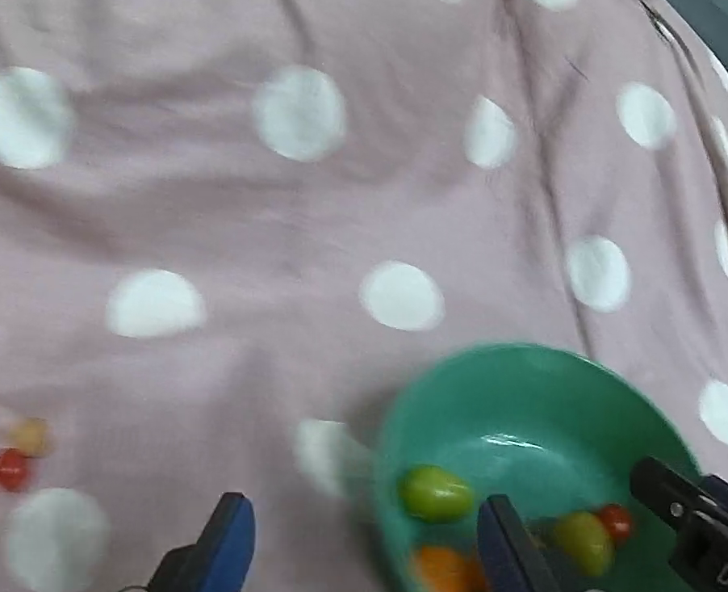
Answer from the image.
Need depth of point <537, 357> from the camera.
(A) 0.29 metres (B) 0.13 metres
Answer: (A)
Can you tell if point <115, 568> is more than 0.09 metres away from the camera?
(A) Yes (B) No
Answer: (A)
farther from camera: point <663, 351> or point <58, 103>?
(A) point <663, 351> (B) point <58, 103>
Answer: (A)
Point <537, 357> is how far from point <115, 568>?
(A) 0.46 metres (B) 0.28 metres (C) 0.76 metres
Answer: (B)
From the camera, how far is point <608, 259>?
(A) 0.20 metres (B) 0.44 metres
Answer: (B)
